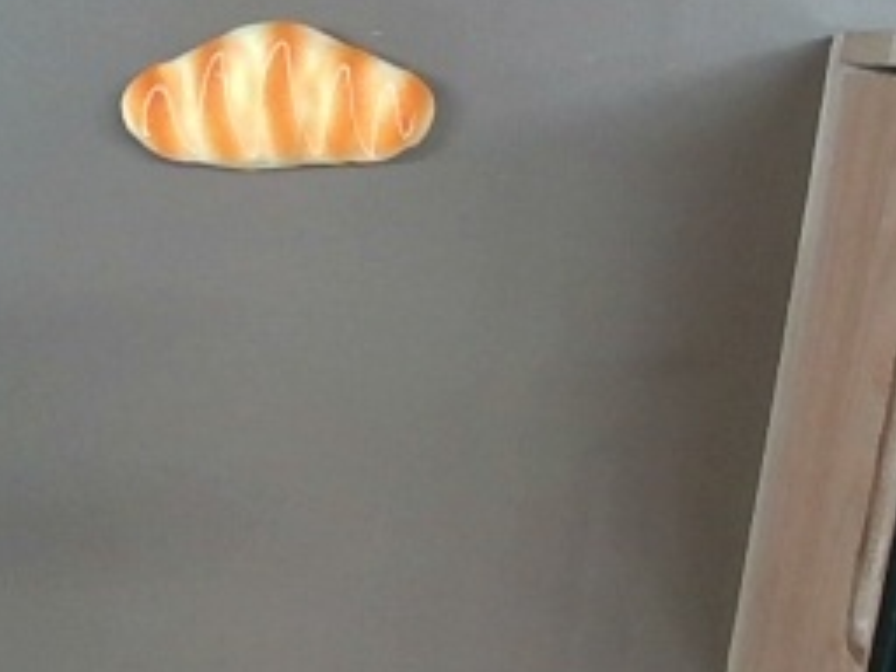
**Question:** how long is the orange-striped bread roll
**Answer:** Around 0.132 metres.

